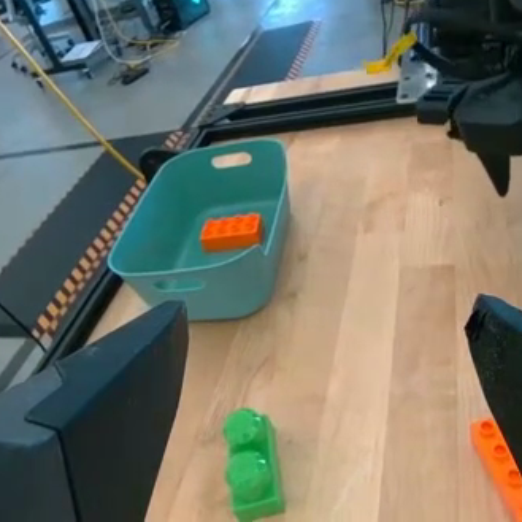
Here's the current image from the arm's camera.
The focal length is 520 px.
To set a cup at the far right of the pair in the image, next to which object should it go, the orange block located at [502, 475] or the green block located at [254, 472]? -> The orange block.
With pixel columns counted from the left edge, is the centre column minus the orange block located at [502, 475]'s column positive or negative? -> Negative.
